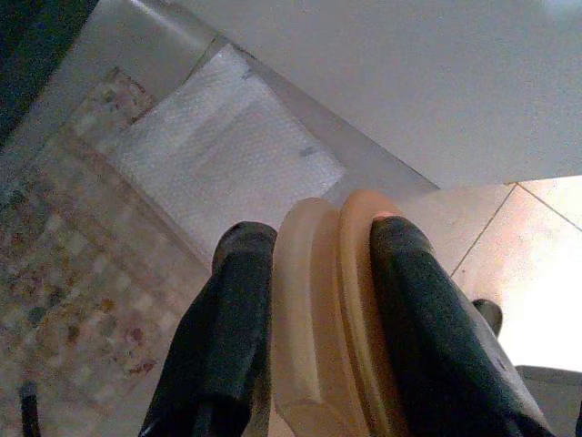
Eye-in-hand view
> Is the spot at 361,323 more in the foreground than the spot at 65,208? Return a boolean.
true
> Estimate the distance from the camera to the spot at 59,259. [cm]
around 64.4 cm
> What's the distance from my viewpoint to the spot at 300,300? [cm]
around 6.9 cm
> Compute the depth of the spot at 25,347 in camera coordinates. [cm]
around 64.4 cm
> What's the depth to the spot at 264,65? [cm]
around 62.3 cm
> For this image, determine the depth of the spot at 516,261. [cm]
around 67.0 cm
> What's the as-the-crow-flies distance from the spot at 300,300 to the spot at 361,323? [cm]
around 1.2 cm
